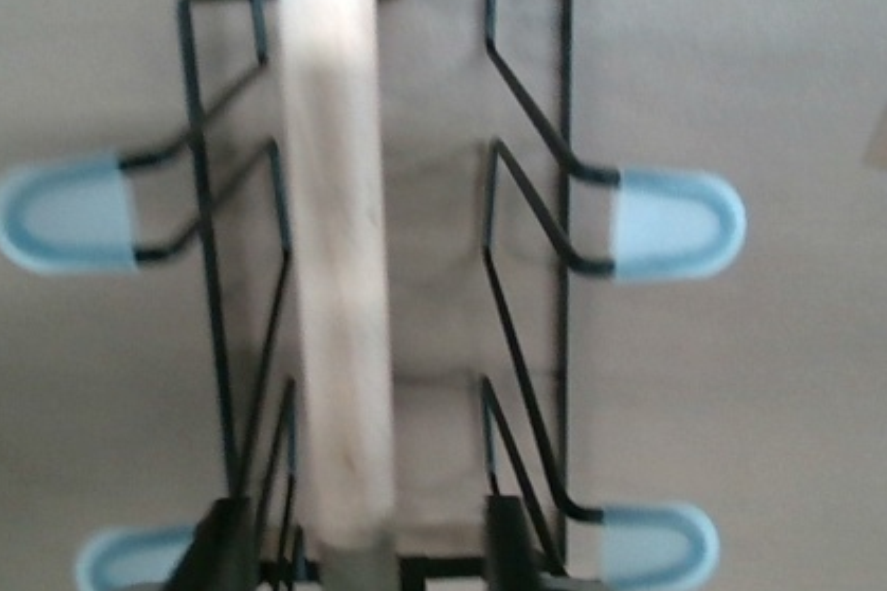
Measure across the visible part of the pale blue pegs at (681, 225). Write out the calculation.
Real size ≈ 2.6 cm
Edges: (610, 225), (746, 225)
Size in the image = 746 - 610 = 136 px
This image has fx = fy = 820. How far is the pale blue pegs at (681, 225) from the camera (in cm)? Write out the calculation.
Depth = focal length * real size / size in the image = 820 * 2.6 / 136 = 15.7 cm
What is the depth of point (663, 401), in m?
0.32
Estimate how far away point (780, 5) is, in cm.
28.0
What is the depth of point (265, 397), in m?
0.32
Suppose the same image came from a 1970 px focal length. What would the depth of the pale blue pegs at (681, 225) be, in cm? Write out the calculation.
Depth = focal length * real size / size in the image = 1970 * 2.6 / 136 = 37.7 cm
